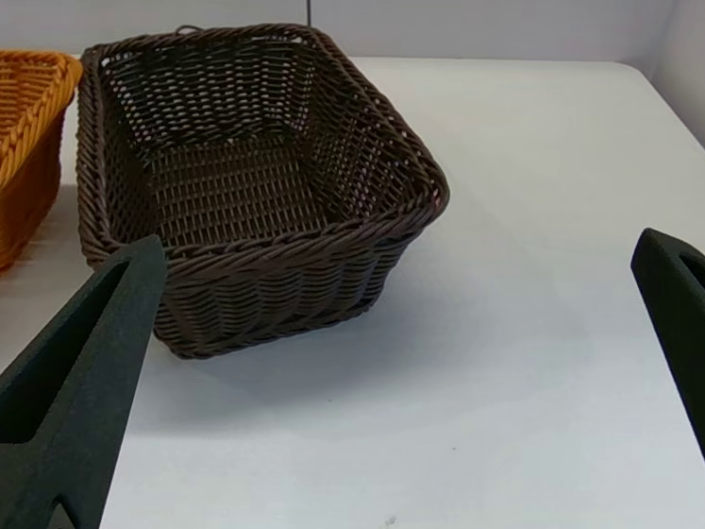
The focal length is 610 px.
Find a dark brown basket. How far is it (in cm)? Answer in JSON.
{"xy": [250, 154], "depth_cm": 53.9}
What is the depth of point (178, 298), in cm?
31.0
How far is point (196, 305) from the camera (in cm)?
31.9
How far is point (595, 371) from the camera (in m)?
0.352
